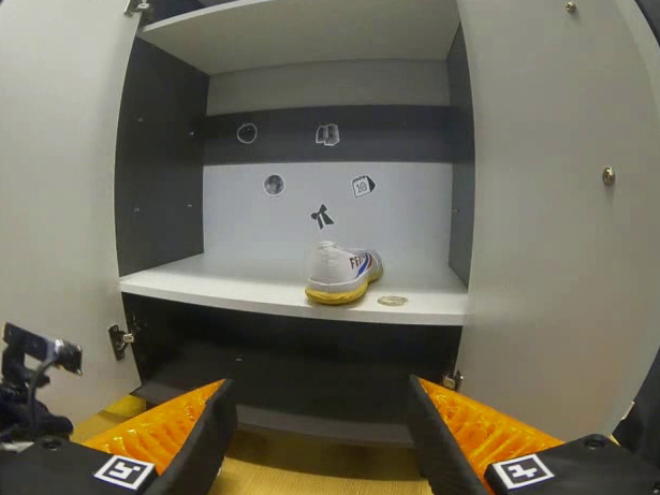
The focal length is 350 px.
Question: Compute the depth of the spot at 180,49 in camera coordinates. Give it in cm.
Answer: 46.2cm.

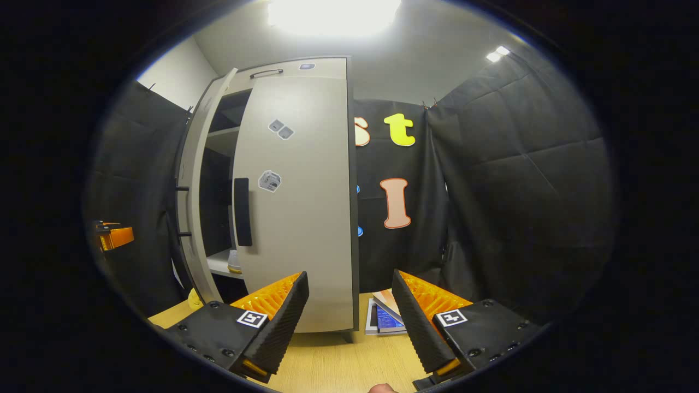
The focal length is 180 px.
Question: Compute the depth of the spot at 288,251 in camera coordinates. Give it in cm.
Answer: 30.1cm.

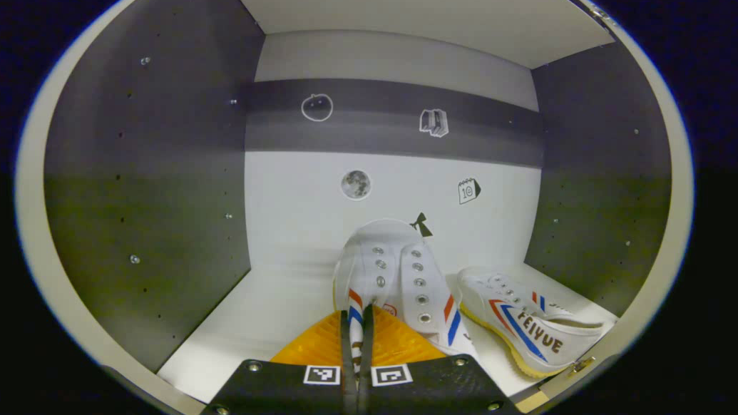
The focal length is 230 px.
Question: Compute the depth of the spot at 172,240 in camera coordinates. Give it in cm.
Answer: 15.3cm.

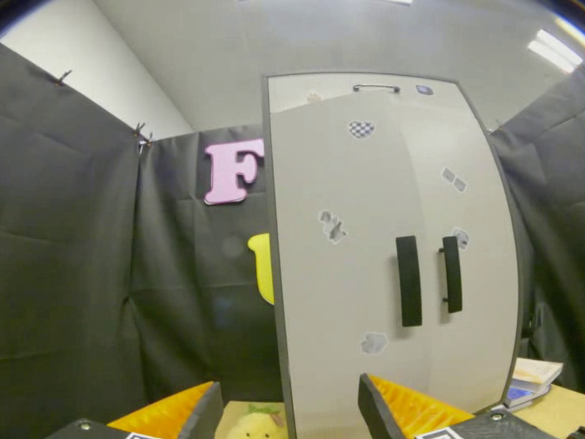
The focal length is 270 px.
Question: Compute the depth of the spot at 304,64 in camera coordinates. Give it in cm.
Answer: 225.3cm.

